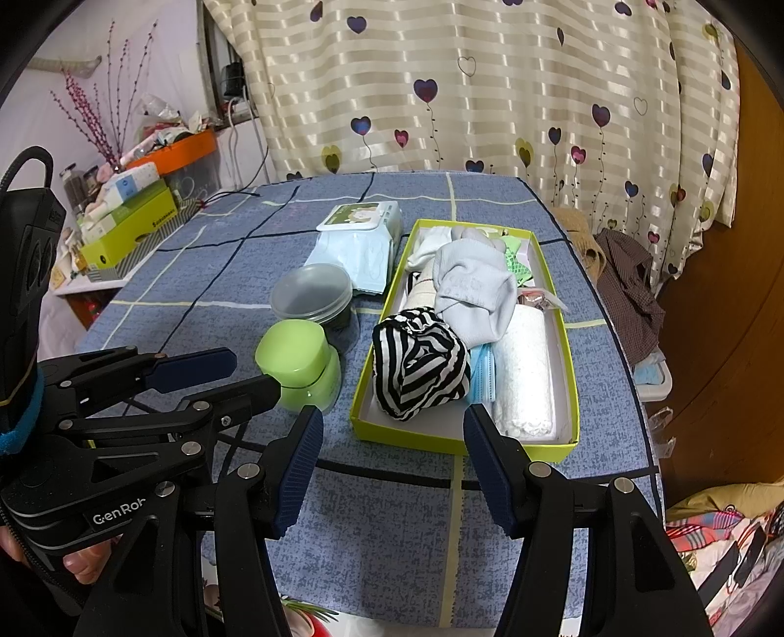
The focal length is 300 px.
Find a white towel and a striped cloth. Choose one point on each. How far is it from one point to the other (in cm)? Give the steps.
White towel: at (527, 373), depth ≈ 19.8 cm
Striped cloth: at (419, 363), depth ≈ 19.6 cm
Difference in the image plane ≈ 7.9 cm
Depth difference = 19.8 - 19.6 = 0.2 cm
Straight-line distance = √(difference in the image plane² + depth difference²) = √(7.9² + 0.2²) = 7.9 cm
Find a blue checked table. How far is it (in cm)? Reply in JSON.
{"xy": [373, 515], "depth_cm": 16.8}
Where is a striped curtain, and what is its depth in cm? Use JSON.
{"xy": [490, 88], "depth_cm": 49.3}
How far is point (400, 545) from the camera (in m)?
0.153
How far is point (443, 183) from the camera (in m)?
0.565
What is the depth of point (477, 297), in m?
0.195
